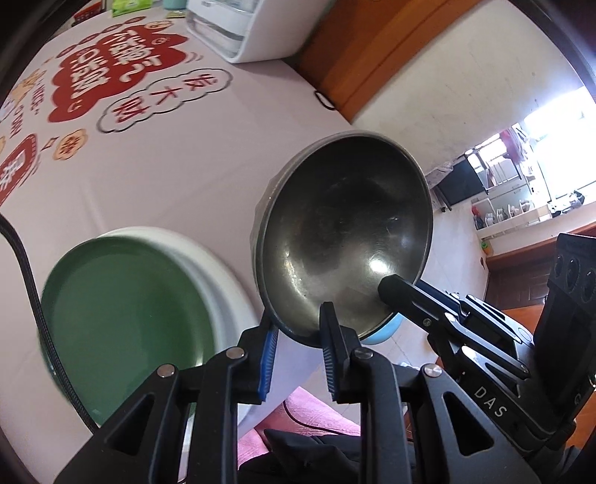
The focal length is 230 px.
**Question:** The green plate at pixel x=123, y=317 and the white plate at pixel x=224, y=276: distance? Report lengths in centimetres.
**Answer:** 10.6 centimetres.

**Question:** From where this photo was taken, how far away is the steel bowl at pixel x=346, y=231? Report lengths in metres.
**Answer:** 0.138 metres.

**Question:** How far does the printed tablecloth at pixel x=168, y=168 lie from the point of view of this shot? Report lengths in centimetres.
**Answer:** 21.7 centimetres.

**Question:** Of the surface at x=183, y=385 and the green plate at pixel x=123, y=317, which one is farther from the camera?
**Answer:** The green plate at pixel x=123, y=317.

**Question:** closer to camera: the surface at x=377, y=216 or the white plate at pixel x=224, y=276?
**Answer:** The surface at x=377, y=216.

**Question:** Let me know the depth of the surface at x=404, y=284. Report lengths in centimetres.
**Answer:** 12.4 centimetres.

